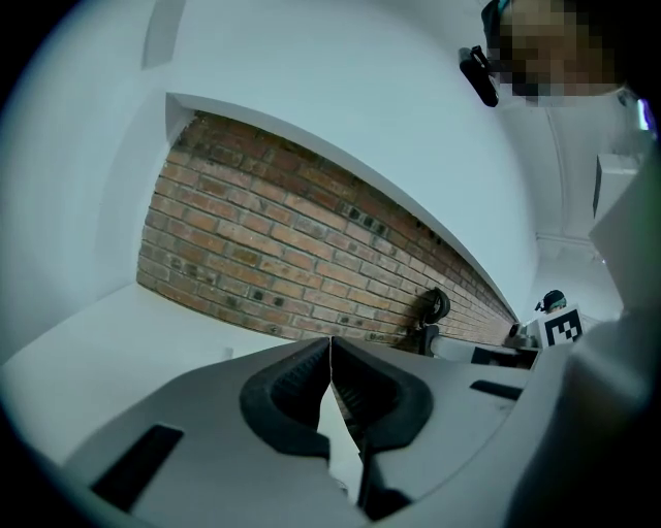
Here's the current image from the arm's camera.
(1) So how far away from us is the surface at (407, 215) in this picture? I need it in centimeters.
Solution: 70.7 centimeters
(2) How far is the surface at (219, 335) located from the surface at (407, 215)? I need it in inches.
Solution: 37.6 inches
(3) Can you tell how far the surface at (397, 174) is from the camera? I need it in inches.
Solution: 18.1 inches
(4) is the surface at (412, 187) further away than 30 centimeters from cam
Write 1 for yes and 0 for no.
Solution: 1
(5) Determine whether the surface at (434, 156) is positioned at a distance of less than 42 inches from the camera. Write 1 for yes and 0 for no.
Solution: 1
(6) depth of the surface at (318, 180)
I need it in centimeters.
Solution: 55.6 centimeters
